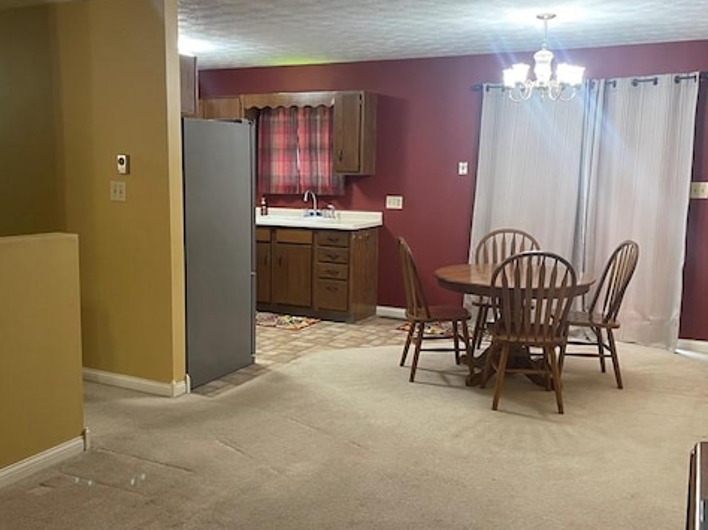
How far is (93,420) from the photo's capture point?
11.6 ft

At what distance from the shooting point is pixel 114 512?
2.61 metres

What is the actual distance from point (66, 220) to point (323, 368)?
1.85 m

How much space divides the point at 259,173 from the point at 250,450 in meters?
3.95

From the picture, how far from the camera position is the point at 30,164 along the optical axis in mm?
4264

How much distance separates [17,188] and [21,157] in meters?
0.21

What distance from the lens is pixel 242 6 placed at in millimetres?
4062

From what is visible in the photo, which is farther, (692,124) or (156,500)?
(692,124)

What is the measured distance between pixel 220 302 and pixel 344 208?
95.6 inches

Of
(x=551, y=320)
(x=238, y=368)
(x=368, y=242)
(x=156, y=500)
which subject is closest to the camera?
(x=156, y=500)

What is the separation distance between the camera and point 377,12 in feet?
13.7

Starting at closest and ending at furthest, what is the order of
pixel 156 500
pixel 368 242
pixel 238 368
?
pixel 156 500, pixel 238 368, pixel 368 242

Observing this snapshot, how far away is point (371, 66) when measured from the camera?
6192 mm

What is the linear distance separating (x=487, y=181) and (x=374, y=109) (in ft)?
3.93

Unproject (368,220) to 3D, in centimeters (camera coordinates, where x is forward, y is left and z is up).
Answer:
(636, -13, 41)

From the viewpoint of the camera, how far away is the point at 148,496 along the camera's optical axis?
2.75 metres

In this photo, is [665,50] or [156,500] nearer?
[156,500]

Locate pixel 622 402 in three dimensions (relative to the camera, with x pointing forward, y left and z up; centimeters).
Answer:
(400, -152, -78)

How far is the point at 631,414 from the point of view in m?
3.81

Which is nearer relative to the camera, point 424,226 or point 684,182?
point 684,182

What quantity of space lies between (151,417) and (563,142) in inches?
146

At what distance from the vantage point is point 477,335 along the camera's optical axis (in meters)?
4.53

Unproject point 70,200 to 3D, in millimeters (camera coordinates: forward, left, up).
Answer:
(4135, 1700, 385)
